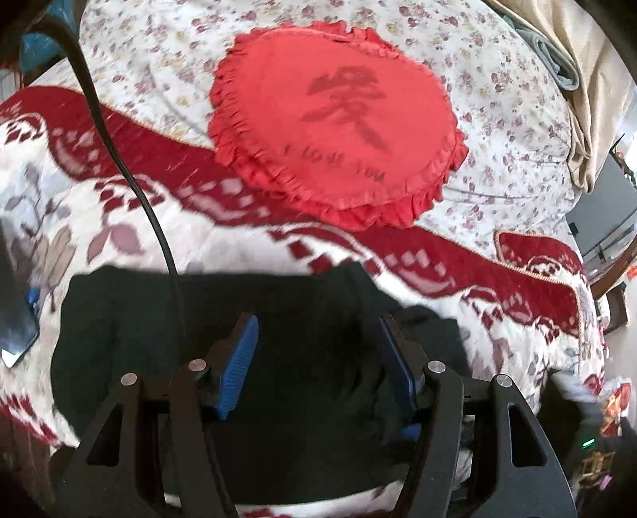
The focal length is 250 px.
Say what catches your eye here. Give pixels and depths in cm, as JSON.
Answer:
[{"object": "red cushion", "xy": [339, 120], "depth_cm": 26.9}, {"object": "pants", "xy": [222, 319], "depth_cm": 15.7}, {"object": "patterned blanket", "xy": [478, 286], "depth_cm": 33.5}]

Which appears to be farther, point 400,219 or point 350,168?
point 400,219

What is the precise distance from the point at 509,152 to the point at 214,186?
68.6cm

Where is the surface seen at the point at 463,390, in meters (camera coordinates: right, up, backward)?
(0.048, -0.042, -0.061)

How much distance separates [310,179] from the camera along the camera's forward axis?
0.29m

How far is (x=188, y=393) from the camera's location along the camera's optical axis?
2.43 inches

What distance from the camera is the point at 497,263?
405 millimetres

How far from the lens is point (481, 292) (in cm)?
33.0

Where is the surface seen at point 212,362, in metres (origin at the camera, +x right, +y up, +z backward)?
(-0.038, -0.037, -0.079)

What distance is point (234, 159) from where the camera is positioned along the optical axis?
29.9 cm

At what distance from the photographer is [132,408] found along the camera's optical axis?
0.166ft

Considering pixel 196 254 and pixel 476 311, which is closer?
pixel 196 254

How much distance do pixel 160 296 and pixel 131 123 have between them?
12.24 inches

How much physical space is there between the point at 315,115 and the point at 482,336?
374 millimetres

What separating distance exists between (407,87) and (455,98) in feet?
0.69

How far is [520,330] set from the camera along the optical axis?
312mm

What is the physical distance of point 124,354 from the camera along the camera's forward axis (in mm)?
120

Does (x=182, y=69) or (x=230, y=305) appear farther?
(x=182, y=69)
